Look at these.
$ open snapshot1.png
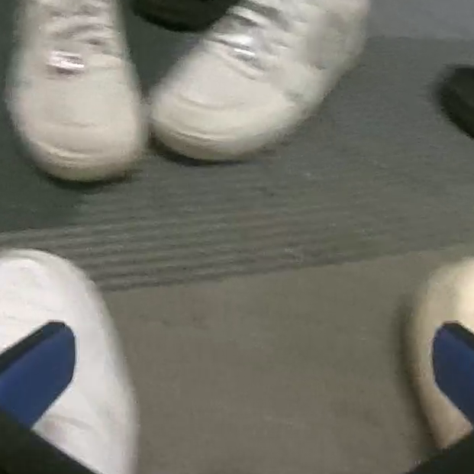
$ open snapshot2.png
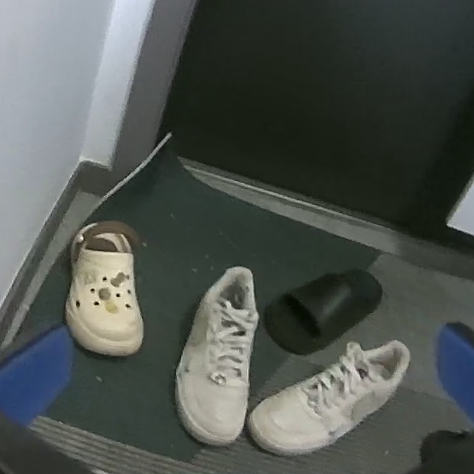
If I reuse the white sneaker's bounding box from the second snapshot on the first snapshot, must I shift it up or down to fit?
up
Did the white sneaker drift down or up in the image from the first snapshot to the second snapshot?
down
